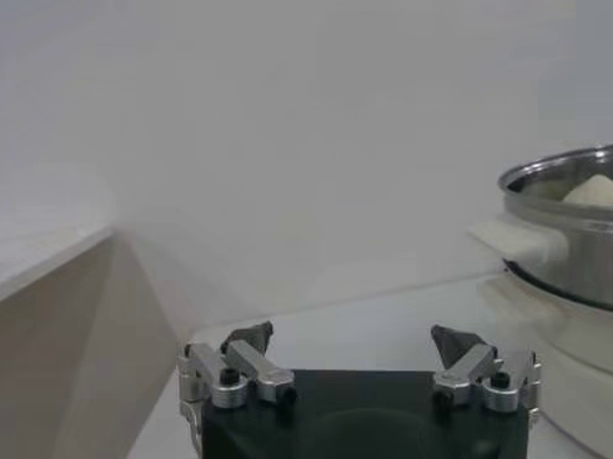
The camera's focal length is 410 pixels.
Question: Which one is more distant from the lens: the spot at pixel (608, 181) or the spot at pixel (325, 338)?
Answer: The spot at pixel (325, 338).

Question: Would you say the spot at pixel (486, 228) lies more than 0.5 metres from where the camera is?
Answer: No.

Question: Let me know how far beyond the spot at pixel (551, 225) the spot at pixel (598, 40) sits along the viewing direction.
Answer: 0.282 metres.

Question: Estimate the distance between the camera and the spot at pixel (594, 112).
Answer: 0.601 metres.

